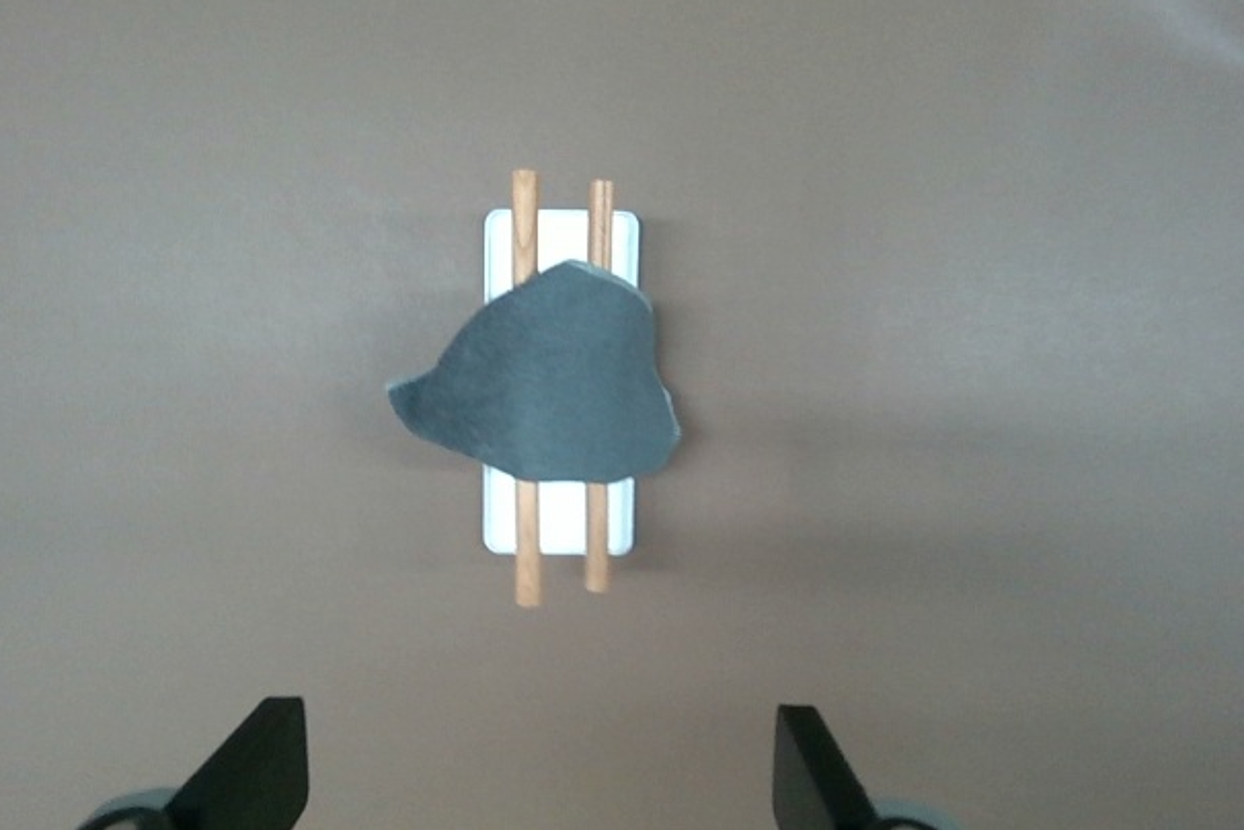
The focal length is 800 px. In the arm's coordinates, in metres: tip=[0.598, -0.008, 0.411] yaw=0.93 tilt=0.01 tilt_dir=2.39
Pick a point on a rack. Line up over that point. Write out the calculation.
Rack: at (561, 516)
Going straight down, the gripper lands at: (579, 493)
Error right in the image ≈ -0.013 m
Error up in the image ≈ -0.016 m
Image right, in the arm's axes = (cos(yaw), sin(yaw)) = (cos(0.93), sin(0.93)) = (0.598, 0.802)
Image up, in the arm's axes = (-sin(yaw), cos(yaw)) = (-0.802, 0.598)
Move = error right × image right + error up × image up = -0.013 × (0.598, 0.802) + (-0.016) × (-0.802, 0.598) = (0.005, -0.020) m
New position = tip + move = (0.598, -0.008) + (0.005, -0.020) = (0.603, -0.028) m
Distance to move = √(0.005² + (-0.020)²) = 0.021 m
Already lined up (within 0.02 m)? 0.021 ≥ 0.02, so no
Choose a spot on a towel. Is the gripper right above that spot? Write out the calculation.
Towel: at (545, 379)
Going straight down, the gripper lands at: (579, 493)
Error right in the image ≈ -0.015 m
Error up in the image ≈ 0.080 m
Image right, in the arm's axes = (cos(yaw), sin(yaw)) = (cos(0.93), sin(0.93)) = (0.598, 0.802)
Image up, in the arm's axes = (-sin(yaw), cos(yaw)) = (-0.802, 0.598)
Move = error right × image right + error up × image up = -0.015 × (0.598, 0.802) + 0.080 × (-0.802, 0.598) = (-0.073, 0.036) m
New position = tip + move = (0.598, -0.008) + (-0.073, 0.036) = (0.525, 0.028) m
Distance to move = √((-0.073)² + 0.036²) = 0.081 m
Lined up (within 0.02 m)? 0.081 ≥ 0.02, so no
